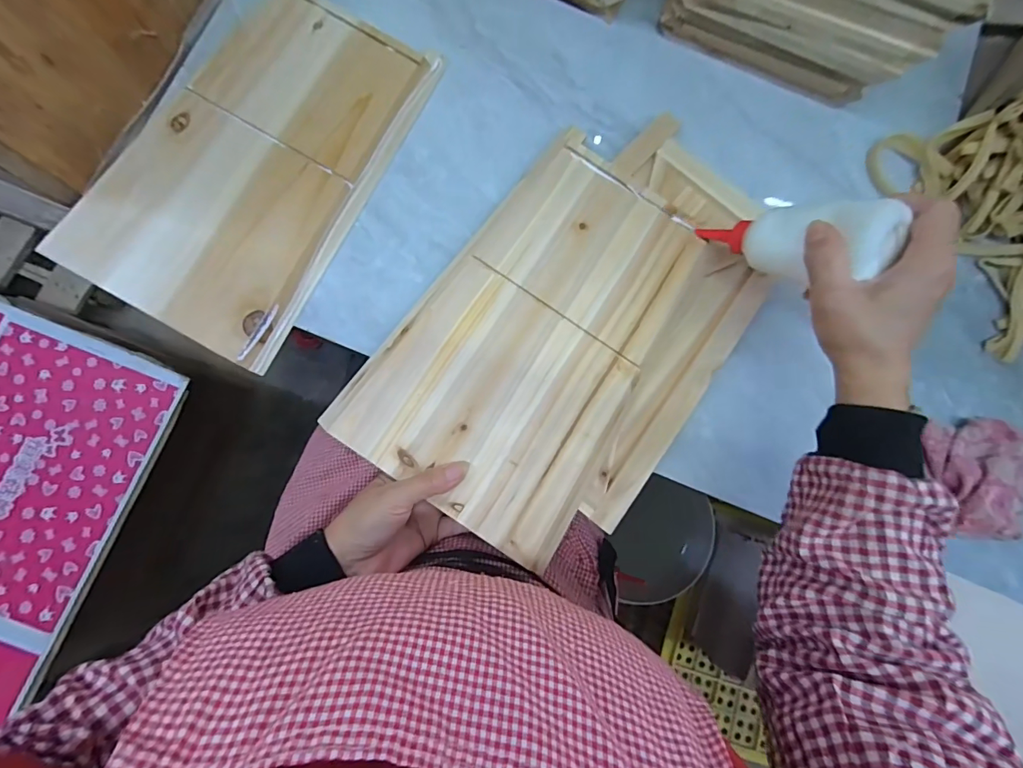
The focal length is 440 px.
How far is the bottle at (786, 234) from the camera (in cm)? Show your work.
Edge pixels: (696, 235), (912, 222)
Physical span ≈ 17.4 cm
Span in the image = sqrt((912 - 696)^2 + (235 - 222)^2) = 216 px
Distance from the camera = focal length * physical span / span in the image = 440 * 17.4 / 216 = 35.4 cm
